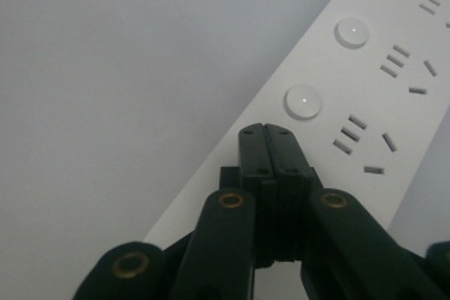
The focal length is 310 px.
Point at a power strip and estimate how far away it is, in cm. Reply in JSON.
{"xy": [384, 96], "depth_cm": 13.1}
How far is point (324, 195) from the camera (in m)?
0.072
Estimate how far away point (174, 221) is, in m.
0.088
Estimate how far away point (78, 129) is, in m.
0.147
